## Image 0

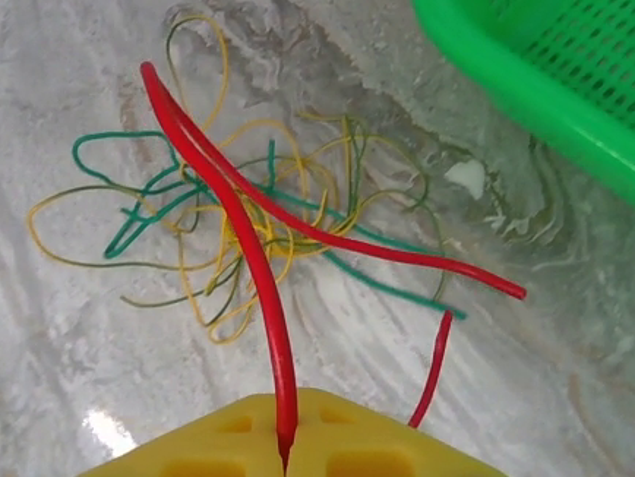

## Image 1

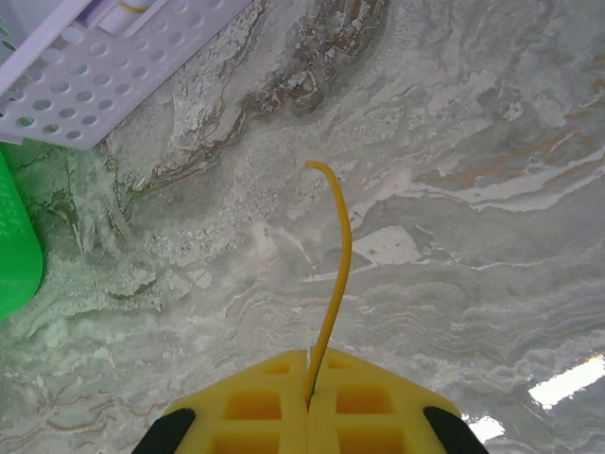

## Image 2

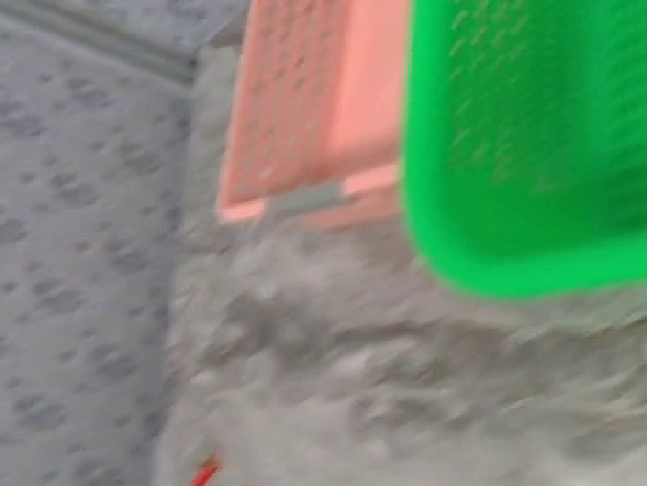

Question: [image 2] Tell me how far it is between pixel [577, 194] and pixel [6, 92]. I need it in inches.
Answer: approx 24.9 inches

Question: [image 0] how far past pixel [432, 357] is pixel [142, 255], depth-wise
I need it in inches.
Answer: Pixel [142, 255] is farther by 1.7 inches.

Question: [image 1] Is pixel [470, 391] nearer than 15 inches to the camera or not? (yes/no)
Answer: Yes

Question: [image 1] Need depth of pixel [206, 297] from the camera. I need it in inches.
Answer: It's 8.7 inches away.

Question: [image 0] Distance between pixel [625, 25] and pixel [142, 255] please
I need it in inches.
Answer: Estimated: 11.4 inches.

